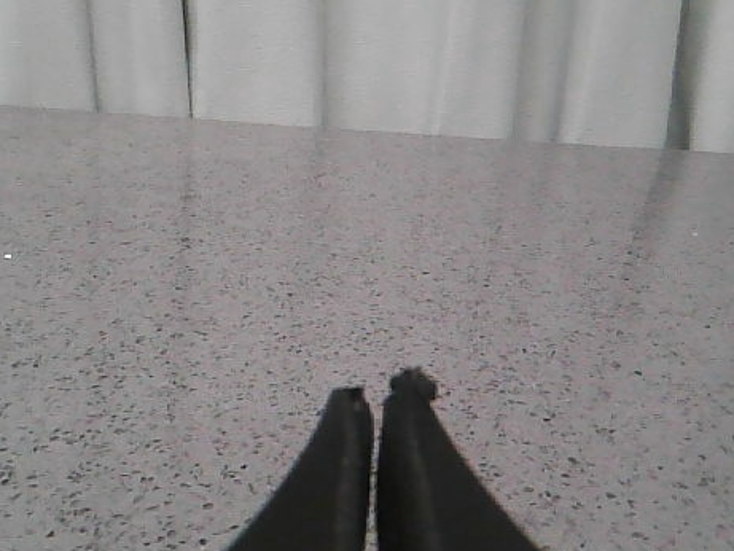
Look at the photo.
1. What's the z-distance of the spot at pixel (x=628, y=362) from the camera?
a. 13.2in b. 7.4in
a
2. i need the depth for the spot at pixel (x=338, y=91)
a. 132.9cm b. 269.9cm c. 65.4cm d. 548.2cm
c
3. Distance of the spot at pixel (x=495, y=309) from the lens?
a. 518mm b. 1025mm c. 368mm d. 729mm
c
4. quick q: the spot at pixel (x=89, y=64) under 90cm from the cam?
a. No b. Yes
b
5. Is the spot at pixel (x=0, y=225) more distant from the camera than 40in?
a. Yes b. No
b
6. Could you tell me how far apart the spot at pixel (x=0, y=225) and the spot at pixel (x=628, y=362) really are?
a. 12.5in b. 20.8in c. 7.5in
a
